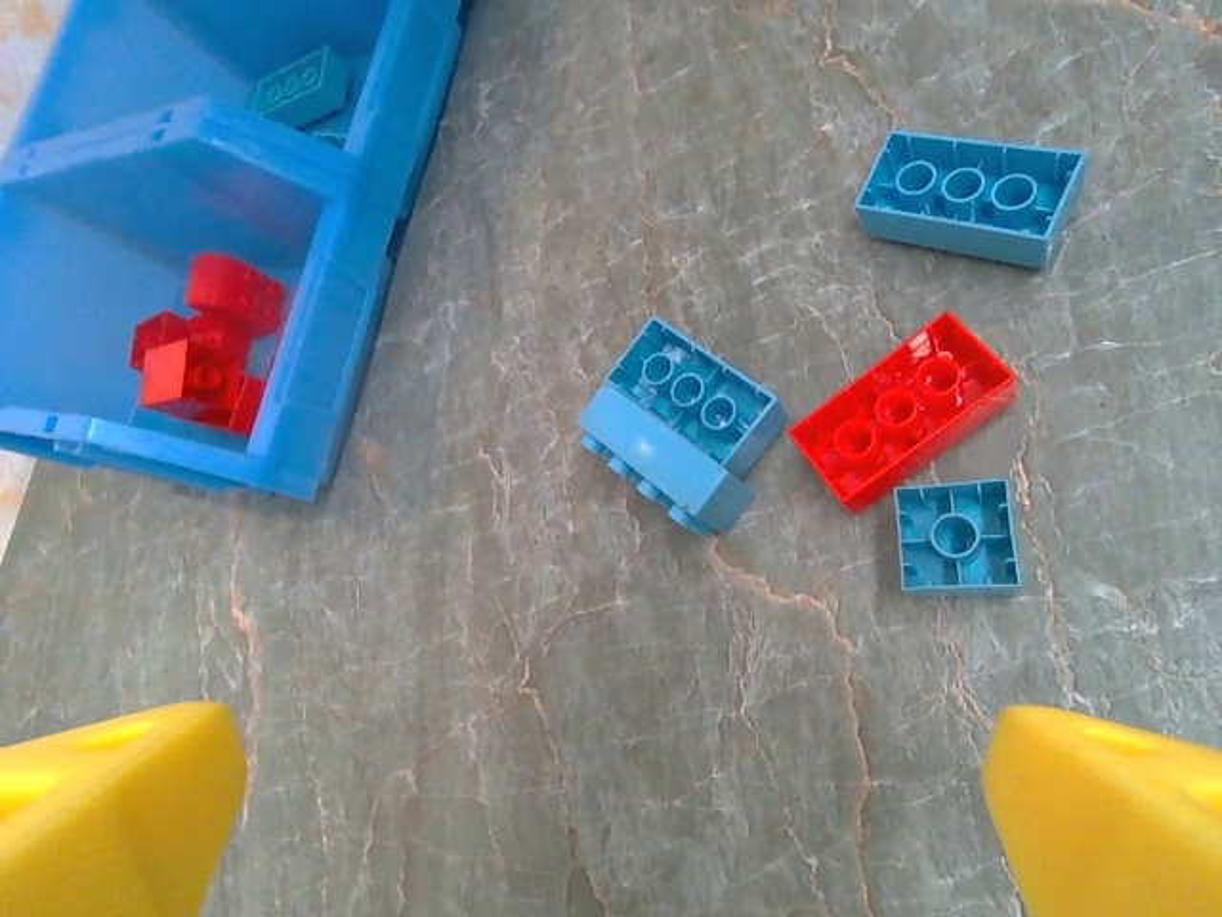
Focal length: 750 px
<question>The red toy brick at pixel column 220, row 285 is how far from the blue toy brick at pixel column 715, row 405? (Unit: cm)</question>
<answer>roughly 29.8 centimetres</answer>
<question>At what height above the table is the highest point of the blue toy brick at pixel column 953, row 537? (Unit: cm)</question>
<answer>roughly 2.2 centimetres</answer>
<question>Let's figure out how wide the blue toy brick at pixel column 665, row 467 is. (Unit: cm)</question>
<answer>roughly 2.5 centimetres</answer>
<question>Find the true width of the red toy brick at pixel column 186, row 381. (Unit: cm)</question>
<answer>roughly 5.0 centimetres</answer>
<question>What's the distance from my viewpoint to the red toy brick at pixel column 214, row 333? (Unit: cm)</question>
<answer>roughly 43.6 centimetres</answer>
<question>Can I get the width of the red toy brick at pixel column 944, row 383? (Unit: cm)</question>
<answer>roughly 3.4 centimetres</answer>
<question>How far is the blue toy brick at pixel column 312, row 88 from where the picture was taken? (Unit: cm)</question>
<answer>roughly 46.0 centimetres</answer>
